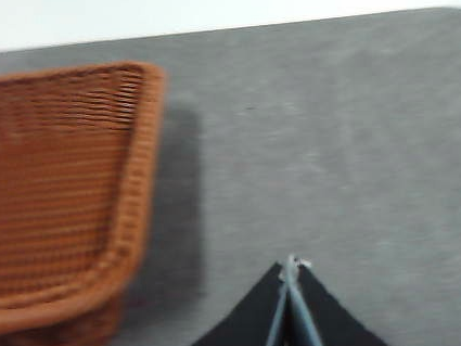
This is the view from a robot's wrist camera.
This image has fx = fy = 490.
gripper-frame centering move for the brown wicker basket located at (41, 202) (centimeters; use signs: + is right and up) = (-17.9, -7.0)
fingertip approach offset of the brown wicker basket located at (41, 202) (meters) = 0.206
